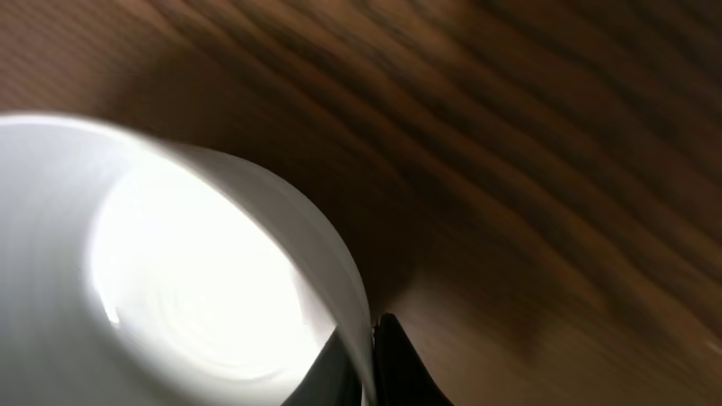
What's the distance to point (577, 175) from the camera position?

10.7 cm

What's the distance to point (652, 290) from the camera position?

11.3 cm

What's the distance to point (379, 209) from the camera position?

11.4 cm

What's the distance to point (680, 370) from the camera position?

11.8 cm

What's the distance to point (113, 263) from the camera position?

12.1 cm

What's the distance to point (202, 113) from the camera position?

11.1 cm

